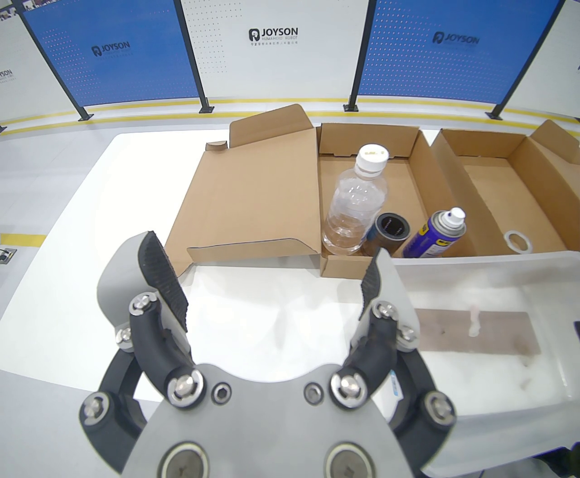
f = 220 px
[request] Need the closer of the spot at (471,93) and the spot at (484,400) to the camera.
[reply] the spot at (484,400)
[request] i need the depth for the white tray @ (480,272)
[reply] 0.278 m
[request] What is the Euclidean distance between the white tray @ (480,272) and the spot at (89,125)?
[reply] 3.265 m
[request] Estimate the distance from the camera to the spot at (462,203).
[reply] 0.379 m
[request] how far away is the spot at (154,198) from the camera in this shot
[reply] 0.457 m
